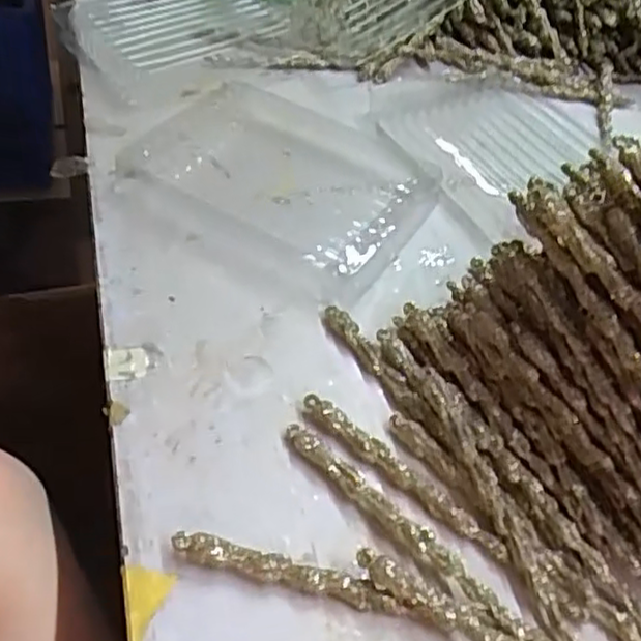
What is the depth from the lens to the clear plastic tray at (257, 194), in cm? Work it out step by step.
Edge pixels: (144, 133), (398, 253)
Physical size across the view ≈ 19.9 cm
Size in pixels = √((398 − 144)² + (253 − 133)²) = 281 px
Focal length ≈ 730 px
Distance from the camera = focal length × physical size ÷ size in pixels = 730 × 19.9 ÷ 281 = 51.7 cm
